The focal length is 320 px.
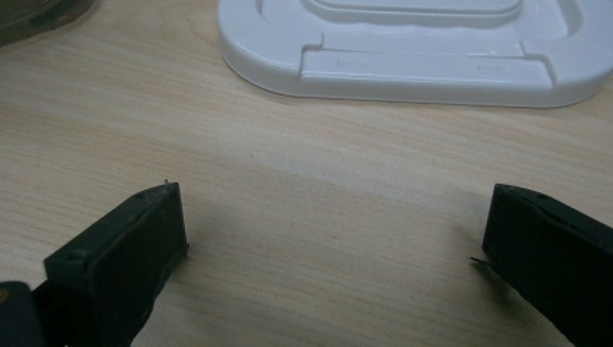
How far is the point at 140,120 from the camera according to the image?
11.9 centimetres

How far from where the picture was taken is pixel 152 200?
0.070 metres

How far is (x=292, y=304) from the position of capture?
0.293 feet

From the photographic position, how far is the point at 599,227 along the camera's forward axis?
0.061 metres

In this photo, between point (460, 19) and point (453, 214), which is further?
point (460, 19)

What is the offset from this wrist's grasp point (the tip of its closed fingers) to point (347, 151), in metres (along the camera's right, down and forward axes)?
(0.006, -0.014, 0.000)

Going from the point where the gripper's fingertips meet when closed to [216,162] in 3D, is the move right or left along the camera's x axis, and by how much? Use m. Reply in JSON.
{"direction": "left", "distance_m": 0.040}

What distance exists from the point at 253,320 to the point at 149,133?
76mm

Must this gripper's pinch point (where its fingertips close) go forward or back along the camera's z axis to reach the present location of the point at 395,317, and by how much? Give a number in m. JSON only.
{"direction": "back", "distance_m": 0.025}

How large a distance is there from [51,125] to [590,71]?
0.201m

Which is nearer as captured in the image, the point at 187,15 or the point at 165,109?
the point at 165,109

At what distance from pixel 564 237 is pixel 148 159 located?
120 mm

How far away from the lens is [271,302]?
89mm

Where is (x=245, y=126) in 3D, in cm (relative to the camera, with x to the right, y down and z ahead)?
(-2.3, -1.7, 11.8)

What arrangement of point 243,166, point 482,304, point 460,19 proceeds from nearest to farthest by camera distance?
point 482,304
point 243,166
point 460,19

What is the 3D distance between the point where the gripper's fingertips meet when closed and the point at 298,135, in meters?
0.024

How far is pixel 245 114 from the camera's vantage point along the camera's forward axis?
120 millimetres

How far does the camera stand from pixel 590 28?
123 mm

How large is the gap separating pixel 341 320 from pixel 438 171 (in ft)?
0.194

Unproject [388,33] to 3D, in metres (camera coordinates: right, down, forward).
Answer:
(0.035, -0.059, 0.132)

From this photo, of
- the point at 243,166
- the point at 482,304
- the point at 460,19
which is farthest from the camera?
the point at 460,19

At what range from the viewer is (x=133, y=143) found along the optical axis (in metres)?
0.114

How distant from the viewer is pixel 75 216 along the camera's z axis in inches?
4.00

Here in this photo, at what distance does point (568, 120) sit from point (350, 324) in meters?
0.112

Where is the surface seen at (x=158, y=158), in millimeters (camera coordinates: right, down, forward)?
(-53, -5, 111)

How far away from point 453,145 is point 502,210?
1.65 inches

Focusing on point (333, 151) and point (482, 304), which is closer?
point (482, 304)
